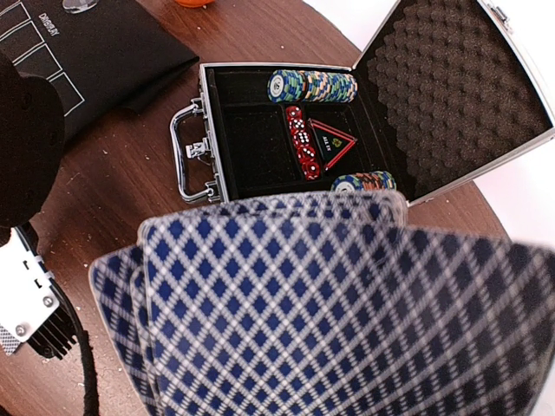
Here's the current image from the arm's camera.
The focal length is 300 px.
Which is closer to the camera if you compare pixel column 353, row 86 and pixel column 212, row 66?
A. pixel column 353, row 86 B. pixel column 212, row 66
B. pixel column 212, row 66
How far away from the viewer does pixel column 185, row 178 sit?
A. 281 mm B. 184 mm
A. 281 mm
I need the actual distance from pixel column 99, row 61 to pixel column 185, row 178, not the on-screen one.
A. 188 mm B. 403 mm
A. 188 mm
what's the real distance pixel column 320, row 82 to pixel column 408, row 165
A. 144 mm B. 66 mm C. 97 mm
A. 144 mm
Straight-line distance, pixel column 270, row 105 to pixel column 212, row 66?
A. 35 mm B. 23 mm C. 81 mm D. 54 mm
C. 81 mm
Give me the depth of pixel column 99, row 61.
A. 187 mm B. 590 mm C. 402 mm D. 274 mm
D. 274 mm
